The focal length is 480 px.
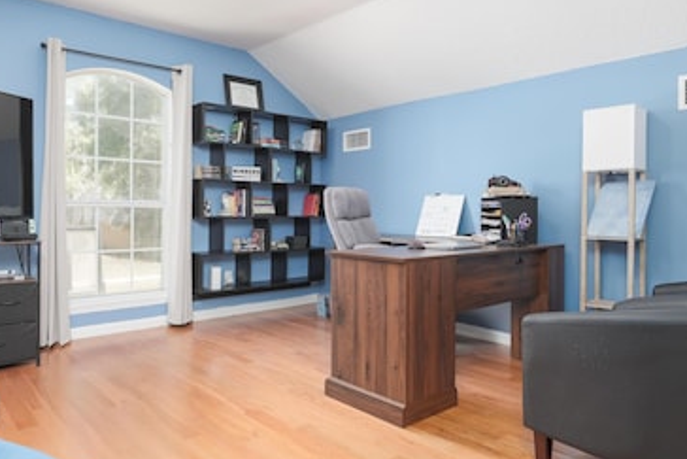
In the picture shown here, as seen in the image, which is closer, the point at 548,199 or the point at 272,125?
the point at 548,199

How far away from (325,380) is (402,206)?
7.90 ft

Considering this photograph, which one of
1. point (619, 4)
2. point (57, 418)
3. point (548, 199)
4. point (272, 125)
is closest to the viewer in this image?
point (57, 418)

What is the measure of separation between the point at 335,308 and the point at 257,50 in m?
3.27

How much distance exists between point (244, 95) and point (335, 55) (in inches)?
40.3

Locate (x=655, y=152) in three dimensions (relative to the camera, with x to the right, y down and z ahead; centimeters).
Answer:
(204, -53, 350)

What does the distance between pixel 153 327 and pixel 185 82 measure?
229 cm

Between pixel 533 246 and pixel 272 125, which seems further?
pixel 272 125

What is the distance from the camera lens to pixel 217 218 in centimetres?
462

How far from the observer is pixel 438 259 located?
266cm

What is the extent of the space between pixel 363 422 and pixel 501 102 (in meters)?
2.95

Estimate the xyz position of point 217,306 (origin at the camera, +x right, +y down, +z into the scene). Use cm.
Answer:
(-130, 78, 473)

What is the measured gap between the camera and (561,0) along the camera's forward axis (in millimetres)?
3386

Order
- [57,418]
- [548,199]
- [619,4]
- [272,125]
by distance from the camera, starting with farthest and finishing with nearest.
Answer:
1. [272,125]
2. [548,199]
3. [619,4]
4. [57,418]

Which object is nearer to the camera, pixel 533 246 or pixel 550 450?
pixel 550 450

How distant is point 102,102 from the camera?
3.92 metres

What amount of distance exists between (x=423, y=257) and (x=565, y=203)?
190 cm

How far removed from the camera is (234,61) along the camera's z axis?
484 centimetres

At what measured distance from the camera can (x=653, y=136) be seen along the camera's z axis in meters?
3.51

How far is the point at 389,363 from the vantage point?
8.37ft

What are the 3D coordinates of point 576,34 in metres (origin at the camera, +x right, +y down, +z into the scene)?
(1.60, -1.38, 3.59)

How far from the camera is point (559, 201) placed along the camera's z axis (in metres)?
3.97

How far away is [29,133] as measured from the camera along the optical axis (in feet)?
10.5
